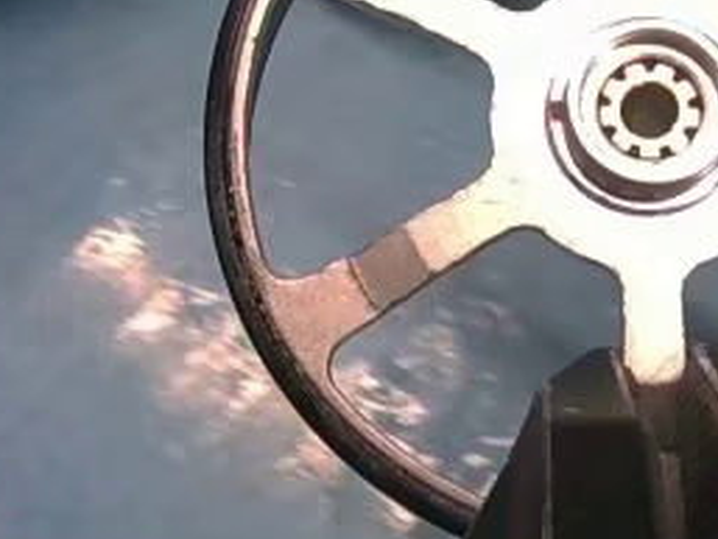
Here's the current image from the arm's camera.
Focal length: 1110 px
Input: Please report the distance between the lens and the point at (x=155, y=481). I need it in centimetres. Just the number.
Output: 16.8
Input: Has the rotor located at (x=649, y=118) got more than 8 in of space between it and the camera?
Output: No
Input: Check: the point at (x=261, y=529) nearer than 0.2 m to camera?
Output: Yes
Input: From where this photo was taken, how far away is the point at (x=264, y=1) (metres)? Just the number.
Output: 0.101
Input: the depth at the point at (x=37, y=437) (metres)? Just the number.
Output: 0.181
